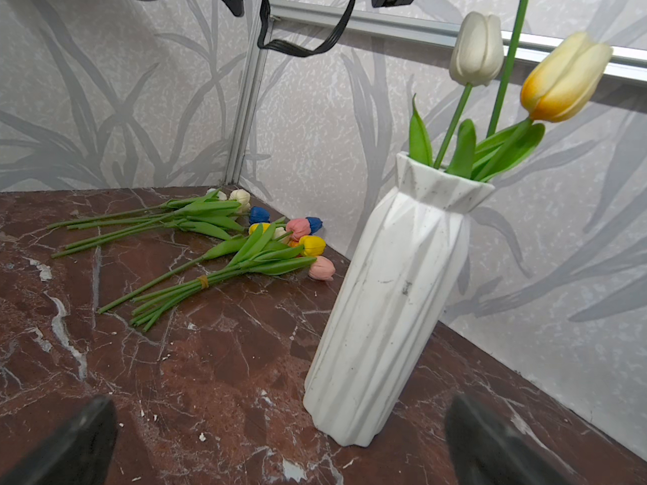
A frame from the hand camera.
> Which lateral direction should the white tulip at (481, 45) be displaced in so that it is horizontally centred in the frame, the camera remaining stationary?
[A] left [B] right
A
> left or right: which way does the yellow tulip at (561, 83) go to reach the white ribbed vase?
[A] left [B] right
A
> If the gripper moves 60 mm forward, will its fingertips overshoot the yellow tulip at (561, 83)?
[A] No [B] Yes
A
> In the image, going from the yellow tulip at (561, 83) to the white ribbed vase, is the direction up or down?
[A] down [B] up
A
